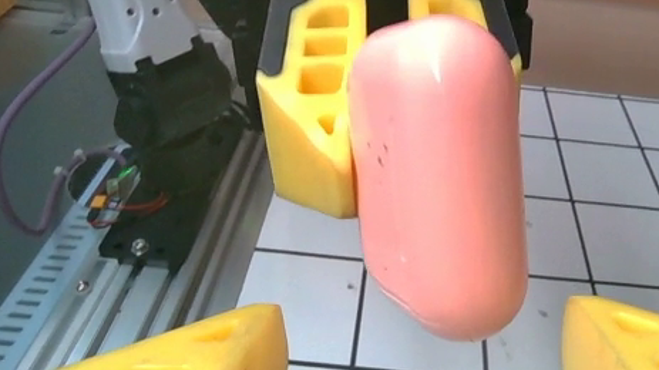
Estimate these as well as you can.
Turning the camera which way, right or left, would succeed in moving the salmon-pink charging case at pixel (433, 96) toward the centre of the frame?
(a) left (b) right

b

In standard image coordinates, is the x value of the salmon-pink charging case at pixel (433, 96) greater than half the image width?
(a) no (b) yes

b

